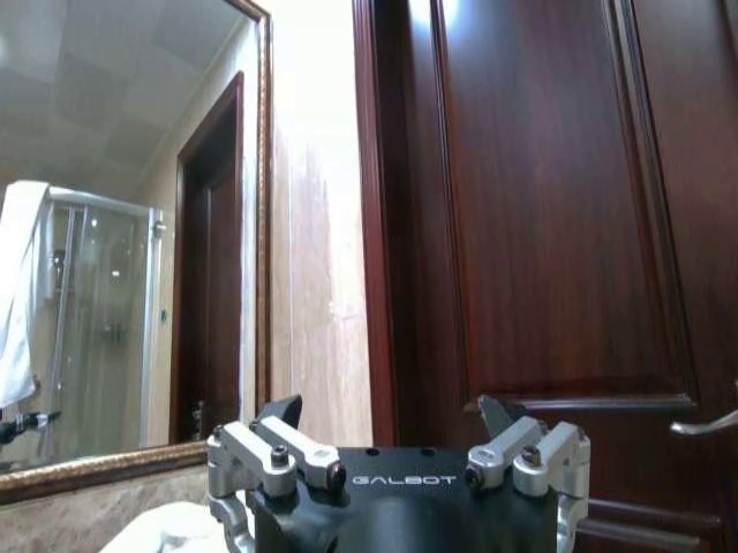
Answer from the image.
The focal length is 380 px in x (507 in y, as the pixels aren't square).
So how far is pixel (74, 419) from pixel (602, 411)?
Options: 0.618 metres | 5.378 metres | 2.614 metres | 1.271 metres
2.614 metres

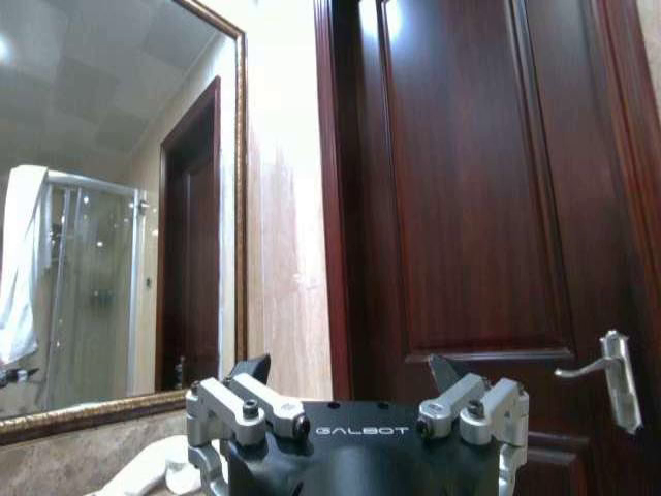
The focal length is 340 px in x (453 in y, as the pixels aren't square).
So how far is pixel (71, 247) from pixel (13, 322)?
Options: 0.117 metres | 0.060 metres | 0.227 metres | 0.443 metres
0.443 metres

